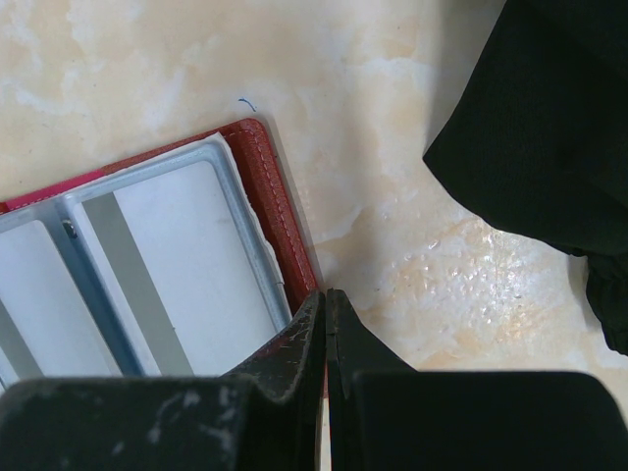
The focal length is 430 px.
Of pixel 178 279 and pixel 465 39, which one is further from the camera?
pixel 178 279

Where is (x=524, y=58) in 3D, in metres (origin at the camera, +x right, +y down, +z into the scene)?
(0.049, -0.041, 0.095)

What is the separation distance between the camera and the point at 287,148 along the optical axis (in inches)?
5.65

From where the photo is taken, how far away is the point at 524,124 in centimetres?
10.5

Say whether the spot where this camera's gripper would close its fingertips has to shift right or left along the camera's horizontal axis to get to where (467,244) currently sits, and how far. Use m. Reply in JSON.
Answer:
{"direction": "right", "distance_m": 0.047}

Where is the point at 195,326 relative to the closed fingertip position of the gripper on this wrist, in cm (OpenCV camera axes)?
(-4.7, 1.1, 0.5)

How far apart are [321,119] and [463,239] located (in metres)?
0.063

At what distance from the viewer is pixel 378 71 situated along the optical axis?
0.133 meters

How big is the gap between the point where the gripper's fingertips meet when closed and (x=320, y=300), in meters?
0.018

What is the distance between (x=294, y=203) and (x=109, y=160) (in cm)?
6.8

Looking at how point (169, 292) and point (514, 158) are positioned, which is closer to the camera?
point (514, 158)

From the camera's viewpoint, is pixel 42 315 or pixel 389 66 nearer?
pixel 389 66

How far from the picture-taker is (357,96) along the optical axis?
136 mm

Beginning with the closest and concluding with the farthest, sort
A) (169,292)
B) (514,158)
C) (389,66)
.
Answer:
(514,158), (389,66), (169,292)

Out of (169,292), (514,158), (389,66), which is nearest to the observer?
(514,158)

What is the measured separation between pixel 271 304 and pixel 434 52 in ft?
0.321

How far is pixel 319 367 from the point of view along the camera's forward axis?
0.087 metres

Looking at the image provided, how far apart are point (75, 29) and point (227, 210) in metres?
0.078

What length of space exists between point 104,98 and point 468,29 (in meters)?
0.122

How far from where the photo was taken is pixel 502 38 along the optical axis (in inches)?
3.84

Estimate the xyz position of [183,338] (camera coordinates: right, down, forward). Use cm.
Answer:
(-4.7, 3.7, 15.5)

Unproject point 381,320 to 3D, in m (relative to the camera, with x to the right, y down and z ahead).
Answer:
(0.025, 0.031, 0.153)

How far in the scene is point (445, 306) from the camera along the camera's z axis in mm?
148

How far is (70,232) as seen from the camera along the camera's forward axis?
15.4cm

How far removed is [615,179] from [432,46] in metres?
0.066

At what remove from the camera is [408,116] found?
0.135 metres

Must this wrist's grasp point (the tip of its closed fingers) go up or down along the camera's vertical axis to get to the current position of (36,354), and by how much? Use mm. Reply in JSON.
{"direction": "down", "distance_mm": 24}
